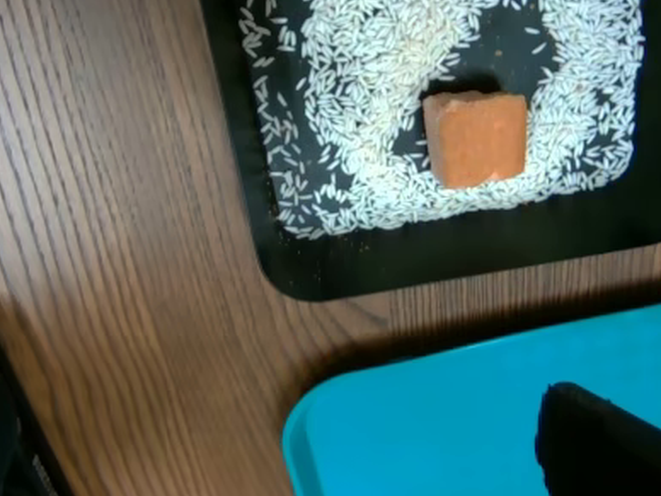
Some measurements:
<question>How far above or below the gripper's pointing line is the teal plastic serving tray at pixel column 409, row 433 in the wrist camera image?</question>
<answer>0.188 m down</answer>
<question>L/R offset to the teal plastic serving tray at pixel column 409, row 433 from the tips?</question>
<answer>0.077 m right</answer>
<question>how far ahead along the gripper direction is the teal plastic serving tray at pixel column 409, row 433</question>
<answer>0.161 m</answer>
